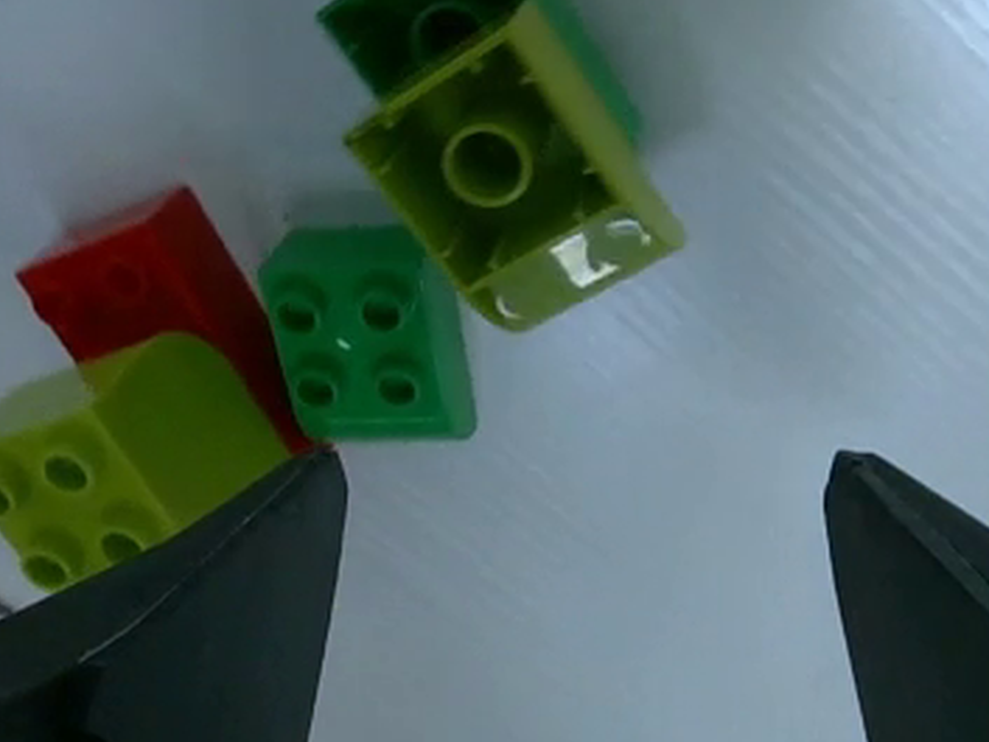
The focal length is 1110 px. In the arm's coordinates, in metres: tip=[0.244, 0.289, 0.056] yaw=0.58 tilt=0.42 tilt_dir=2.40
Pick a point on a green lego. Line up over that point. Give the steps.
Green lego: pixel (362, 309)
Where the gripper would land: (626, 262)
Offset right in the picture ~ -0.047 m
Offset up in the picture ~ -0.003 m
Picture right, in the arm's axes = (cos(yaw), sin(yaw)) = (cos(0.58), sin(0.58)) = (0.836, 0.548)
Picture up, in the arm's axes = (-sin(yaw), cos(yaw)) = (-0.548, 0.836)
Move = offset right * picture right + offset up * picture up = -0.047 * (0.836, 0.548) + (-0.003) * (-0.548, 0.836) = (-0.038, -0.028) m
New position = tip + move = (0.244, 0.289) + (-0.038, -0.028) = (0.206, 0.261) m
Length of the move = sqrt((-0.038)**2 + (-0.028)**2) = 0.047 m
Lined up before the move (within 0.02 m)? 0.047 >= 0.02, so no
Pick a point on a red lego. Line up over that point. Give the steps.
Red lego: pixel (144, 273)
Where the gripper would land: (626, 262)
Offset right in the picture ~ -0.087 m
Offset up in the picture ~ 0.003 m
Picture right, in the arm's axes = (cos(yaw), sin(yaw)) = (cos(0.58), sin(0.58)) = (0.836, 0.548)
Picture up, in the arm's axes = (-sin(yaw), cos(yaw)) = (-0.548, 0.836)
Move = offset right * picture right + offset up * picture up = -0.087 * (0.836, 0.548) + 0.003 * (-0.548, 0.836) = (-0.074, -0.045) m
New position = tip + move = (0.244, 0.289) + (-0.074, -0.045) = (0.170, 0.244) m
Length of the move = sqrt((-0.074)**2 + (-0.045)**2) = 0.087 m
Lined up before the move (within 0.02 m)? 0.087 >= 0.02, so no
